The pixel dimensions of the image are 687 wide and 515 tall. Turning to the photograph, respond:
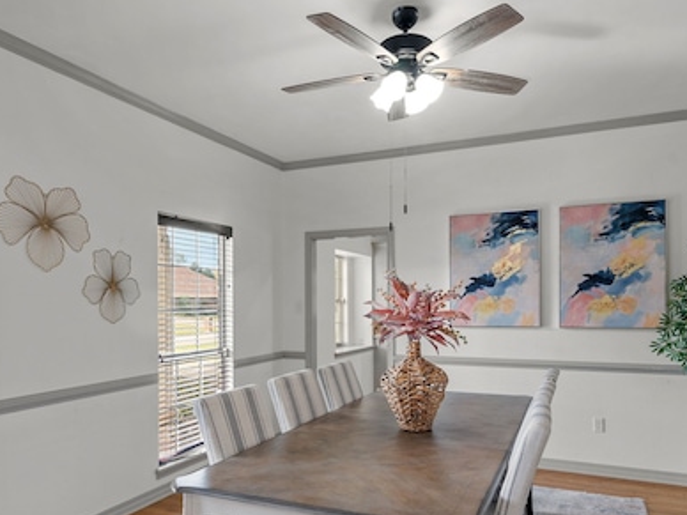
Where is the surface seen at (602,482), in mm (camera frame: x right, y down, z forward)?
(1904, 1650, 3958)

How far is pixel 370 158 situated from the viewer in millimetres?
5047

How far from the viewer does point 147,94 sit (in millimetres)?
3694

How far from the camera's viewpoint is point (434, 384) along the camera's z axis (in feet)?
8.29

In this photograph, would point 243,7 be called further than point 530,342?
No

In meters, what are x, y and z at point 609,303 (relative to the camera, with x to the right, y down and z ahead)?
(2.00, 0.35, 4.10)

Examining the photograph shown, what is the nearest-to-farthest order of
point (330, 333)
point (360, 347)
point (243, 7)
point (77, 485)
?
point (243, 7)
point (77, 485)
point (330, 333)
point (360, 347)

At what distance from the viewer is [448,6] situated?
2.56 m

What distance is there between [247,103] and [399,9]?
63.2 inches

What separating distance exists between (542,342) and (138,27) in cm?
350

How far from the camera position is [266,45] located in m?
2.98

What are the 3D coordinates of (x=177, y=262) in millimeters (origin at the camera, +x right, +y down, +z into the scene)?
(-1214, 43, 4105)

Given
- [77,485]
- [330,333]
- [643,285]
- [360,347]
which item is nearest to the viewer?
[77,485]

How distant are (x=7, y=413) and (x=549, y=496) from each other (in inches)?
130

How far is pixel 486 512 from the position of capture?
1665 mm

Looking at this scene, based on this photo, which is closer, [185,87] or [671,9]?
[671,9]

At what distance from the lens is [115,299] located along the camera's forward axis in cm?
350

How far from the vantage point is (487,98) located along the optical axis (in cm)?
373

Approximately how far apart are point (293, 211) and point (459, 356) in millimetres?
2100

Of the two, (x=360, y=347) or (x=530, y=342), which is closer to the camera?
(x=530, y=342)

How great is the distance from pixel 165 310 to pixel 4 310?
1230 millimetres

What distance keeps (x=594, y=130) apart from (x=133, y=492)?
4172mm

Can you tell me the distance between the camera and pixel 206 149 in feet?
14.4
